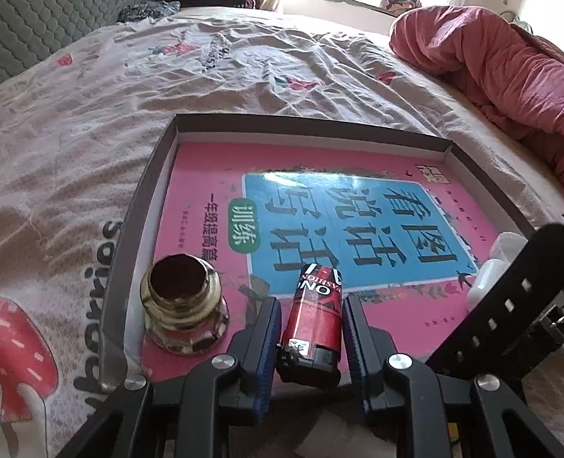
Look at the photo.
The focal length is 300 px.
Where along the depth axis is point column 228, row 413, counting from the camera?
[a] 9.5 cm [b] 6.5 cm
b
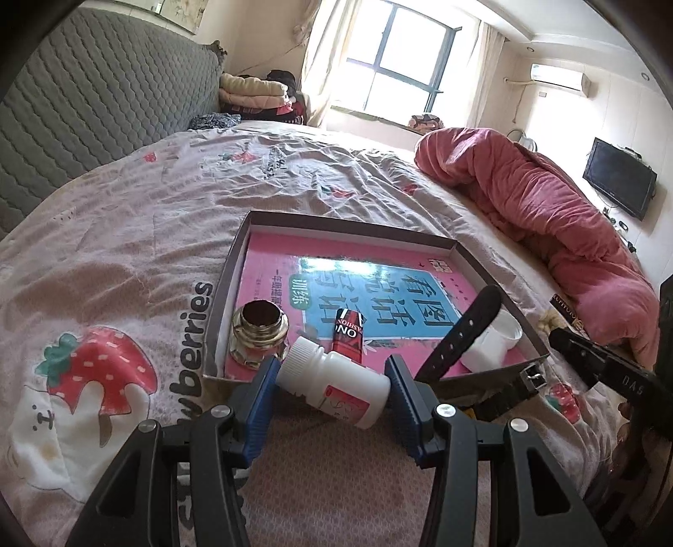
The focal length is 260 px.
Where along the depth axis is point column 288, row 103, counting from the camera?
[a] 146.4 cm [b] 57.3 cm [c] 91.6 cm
a
